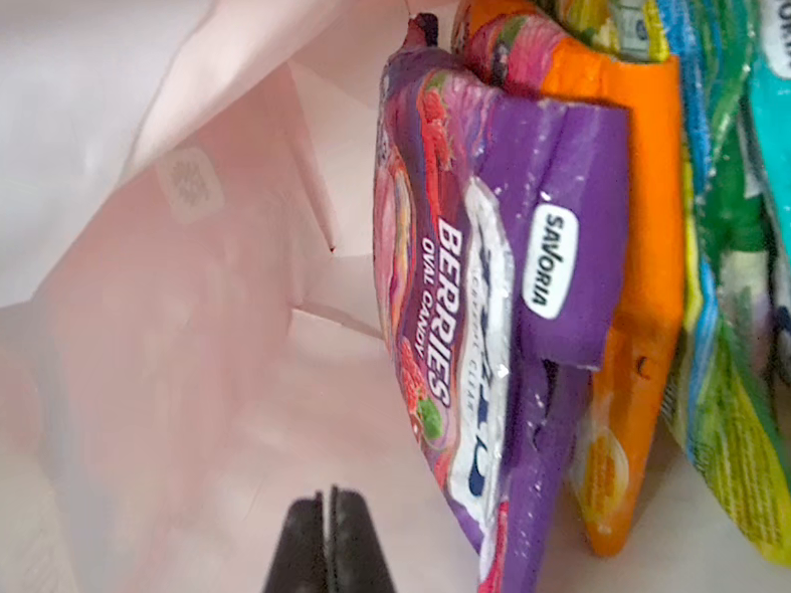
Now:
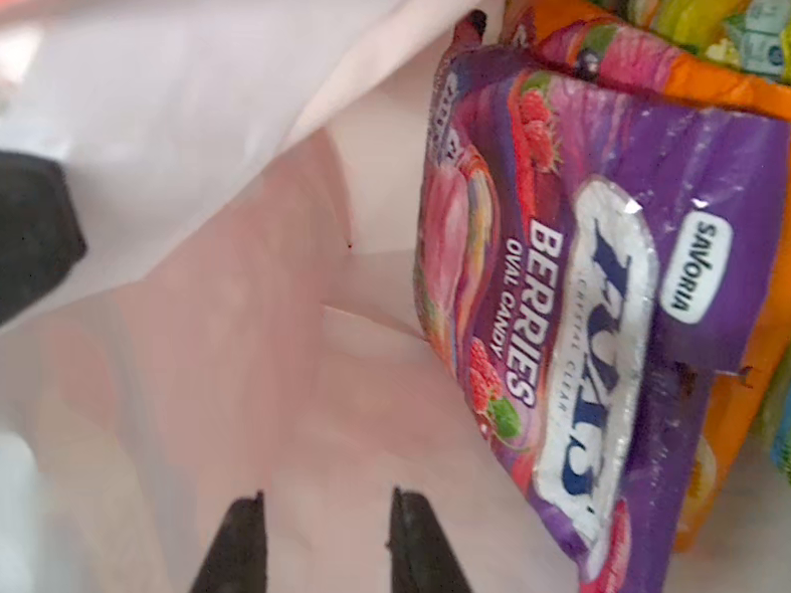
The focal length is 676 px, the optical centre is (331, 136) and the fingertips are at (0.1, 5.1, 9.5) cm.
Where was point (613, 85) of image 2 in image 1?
[497, 79]
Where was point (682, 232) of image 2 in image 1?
[534, 226]
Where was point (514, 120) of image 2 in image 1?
[421, 119]
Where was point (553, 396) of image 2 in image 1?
[463, 395]
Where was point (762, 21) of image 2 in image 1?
out of view
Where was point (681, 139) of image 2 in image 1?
[528, 131]
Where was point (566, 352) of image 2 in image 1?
[469, 351]
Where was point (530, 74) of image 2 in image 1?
[434, 73]
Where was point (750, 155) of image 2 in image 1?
[587, 144]
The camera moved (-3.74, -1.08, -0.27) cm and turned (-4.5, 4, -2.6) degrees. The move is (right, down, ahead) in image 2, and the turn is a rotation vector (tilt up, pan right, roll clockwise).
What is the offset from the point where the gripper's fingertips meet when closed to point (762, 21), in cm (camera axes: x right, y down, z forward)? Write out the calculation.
Match in image 1: out of view, so can't triangulate
Depth ≈ 15.6 cm
Right of the camera ≈ 10.0 cm
Down from the camera ≈ -2.5 cm
From the fingertips = (right, down, depth) - fingertips = (10.0, -2.5, 15.6) - (0.1, 5.1, 9.5) = (9.9, -7.6, 6.1) cm
If I closed now, would that point be between the fingertips? no
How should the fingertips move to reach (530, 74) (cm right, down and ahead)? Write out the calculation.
Match in image 1: (434, 73)
Lens distortion: small
Corrected for the turn = (434, 73) rotated by (4.5, -4, 2.6) degrees = (391, 23)
Parallax in x = 391 - 530 = -139 px
Pixels from centre = 391 - 331 = 60 px
Depth = (focal length · move right - pixels from centre · move ahead) / parallax = (676 · (-3.74) - 60 · (-0.27)) / (-139) = (-2528.24 - (-16.2)) / (-139) = -2512.04 / (-139) = 18.1 cm
Right of the camera ≈ 5.3 cm
Down from the camera ≈ -1.5 cm
From the fingertips = (right, down, depth) - fingertips = (5.3, -1.5, 18.1) - (0.1, 5.1, 9.5) = (5.2, -6.6, 8.6) cm
If I closed now, would that point be between the fingertips? no
